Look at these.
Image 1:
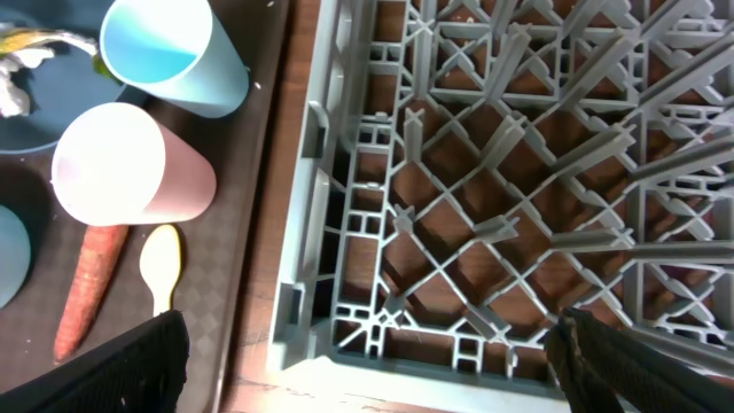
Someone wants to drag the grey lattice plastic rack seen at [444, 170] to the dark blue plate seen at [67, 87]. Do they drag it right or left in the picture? left
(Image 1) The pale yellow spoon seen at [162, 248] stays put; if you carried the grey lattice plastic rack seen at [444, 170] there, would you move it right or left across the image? left
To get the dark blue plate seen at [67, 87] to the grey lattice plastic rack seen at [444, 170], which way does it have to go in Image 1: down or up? down
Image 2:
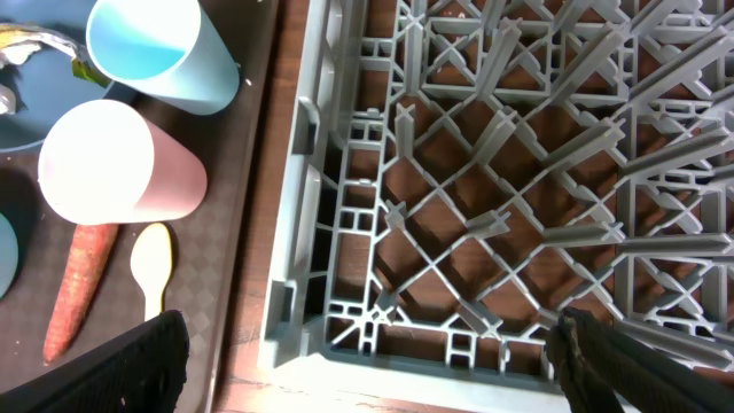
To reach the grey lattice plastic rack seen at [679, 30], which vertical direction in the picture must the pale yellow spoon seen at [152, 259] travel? up
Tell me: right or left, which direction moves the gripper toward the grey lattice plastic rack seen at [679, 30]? right
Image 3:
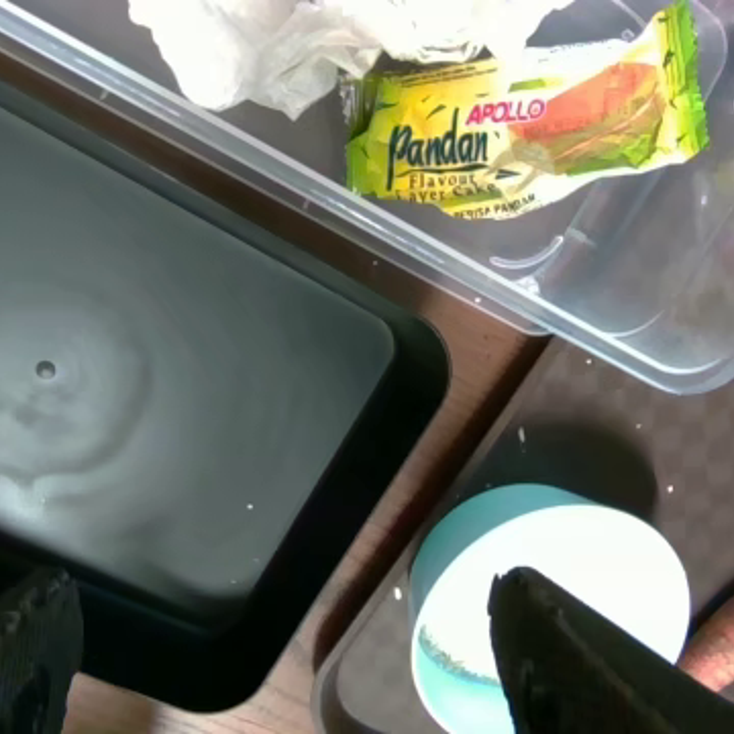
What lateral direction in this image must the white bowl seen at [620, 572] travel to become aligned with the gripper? left
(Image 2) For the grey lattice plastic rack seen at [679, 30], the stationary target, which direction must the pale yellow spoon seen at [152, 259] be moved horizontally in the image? right
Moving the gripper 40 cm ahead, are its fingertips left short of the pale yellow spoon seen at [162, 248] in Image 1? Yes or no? no
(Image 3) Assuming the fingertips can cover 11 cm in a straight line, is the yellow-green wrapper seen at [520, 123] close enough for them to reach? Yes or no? no
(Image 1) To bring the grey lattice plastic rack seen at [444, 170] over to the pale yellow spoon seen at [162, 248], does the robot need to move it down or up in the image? down
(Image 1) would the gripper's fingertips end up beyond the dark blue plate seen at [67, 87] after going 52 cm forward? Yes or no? yes
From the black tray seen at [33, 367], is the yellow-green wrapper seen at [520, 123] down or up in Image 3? up
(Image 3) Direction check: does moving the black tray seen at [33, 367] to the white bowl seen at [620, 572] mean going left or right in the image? right
